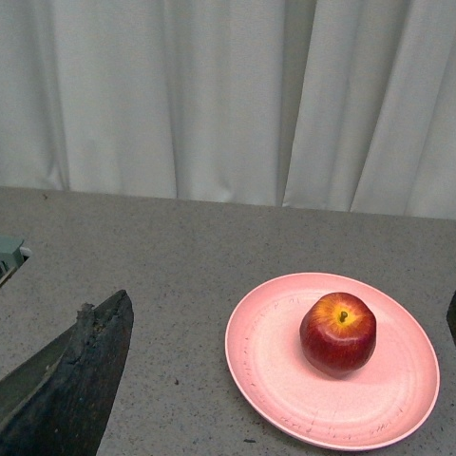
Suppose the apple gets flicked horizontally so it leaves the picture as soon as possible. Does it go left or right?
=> Right.
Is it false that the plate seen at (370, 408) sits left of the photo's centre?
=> Yes.
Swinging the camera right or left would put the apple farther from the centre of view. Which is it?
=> Left.
